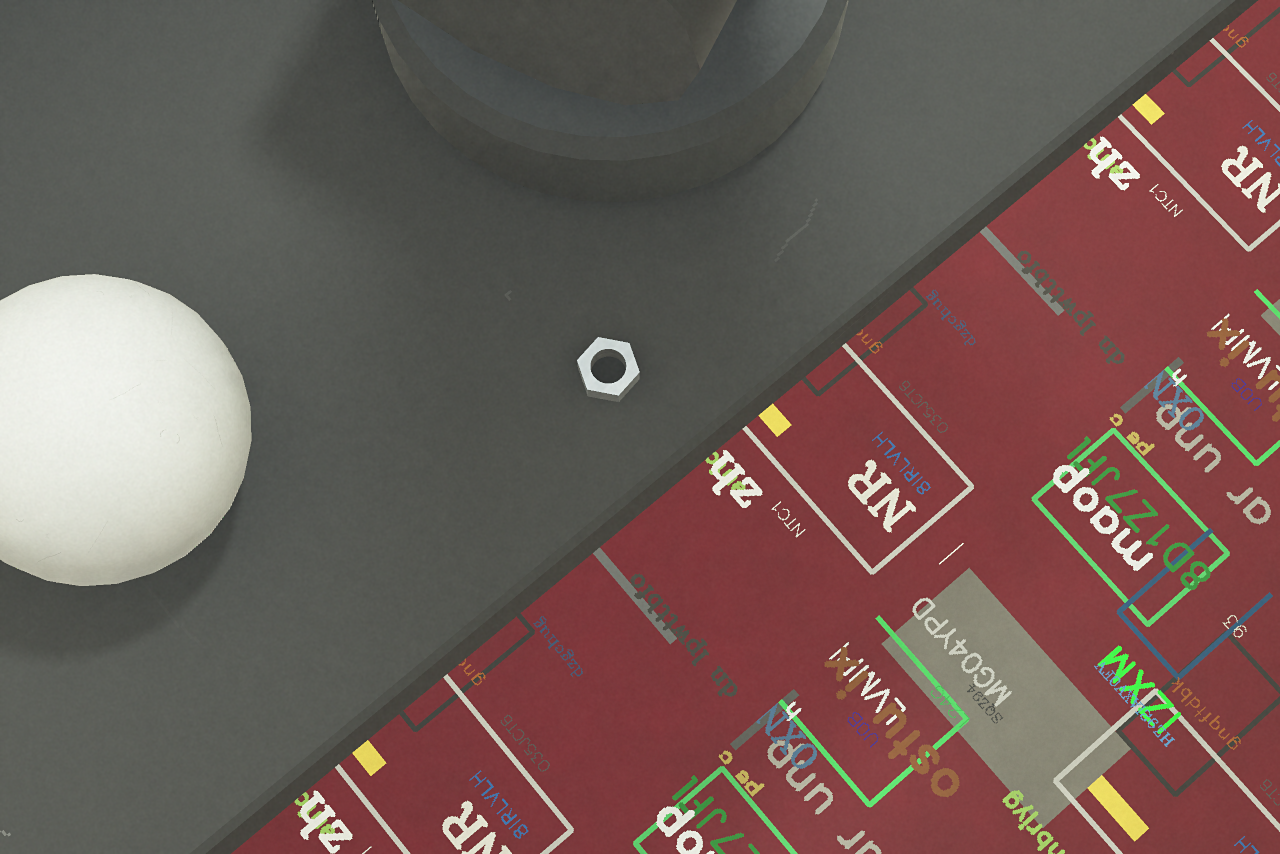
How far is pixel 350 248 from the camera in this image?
0.452 meters

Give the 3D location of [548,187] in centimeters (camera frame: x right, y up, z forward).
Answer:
(-2.2, 5.6, 44.7)

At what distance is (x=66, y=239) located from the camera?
1.484 ft

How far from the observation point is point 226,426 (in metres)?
0.395

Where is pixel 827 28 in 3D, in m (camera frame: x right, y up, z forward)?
(0.043, 0.091, 0.431)

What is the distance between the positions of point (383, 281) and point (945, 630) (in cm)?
95.4

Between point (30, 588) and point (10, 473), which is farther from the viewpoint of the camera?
point (30, 588)

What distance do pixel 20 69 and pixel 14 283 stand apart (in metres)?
0.055

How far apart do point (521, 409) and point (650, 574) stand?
91.7 cm

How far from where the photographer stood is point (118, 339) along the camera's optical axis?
382mm

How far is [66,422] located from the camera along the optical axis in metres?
0.374

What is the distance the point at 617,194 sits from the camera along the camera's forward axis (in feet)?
1.463

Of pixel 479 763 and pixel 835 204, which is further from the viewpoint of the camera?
pixel 479 763

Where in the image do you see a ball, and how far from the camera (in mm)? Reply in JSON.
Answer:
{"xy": [113, 430], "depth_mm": 377}

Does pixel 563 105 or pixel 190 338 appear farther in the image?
pixel 563 105

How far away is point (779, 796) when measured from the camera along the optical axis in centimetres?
131.8

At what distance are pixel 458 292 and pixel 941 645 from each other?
3.109 ft

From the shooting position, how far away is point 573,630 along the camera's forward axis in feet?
4.409
